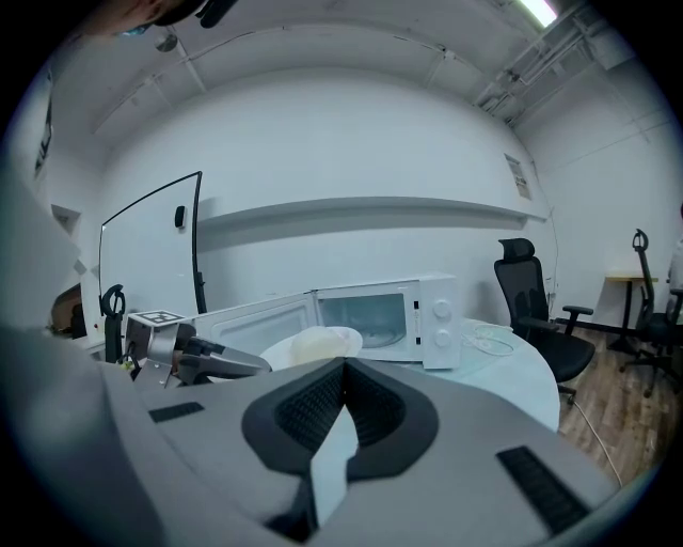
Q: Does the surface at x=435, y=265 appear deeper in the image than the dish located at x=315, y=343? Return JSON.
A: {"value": true}
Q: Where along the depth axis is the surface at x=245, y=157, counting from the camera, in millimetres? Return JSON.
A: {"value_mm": 816}
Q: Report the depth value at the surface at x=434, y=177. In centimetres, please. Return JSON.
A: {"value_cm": 97.3}
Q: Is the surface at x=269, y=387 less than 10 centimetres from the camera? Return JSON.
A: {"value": true}
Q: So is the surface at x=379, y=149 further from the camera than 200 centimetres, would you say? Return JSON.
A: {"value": false}
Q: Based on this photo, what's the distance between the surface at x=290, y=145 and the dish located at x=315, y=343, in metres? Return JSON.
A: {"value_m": 1.159}
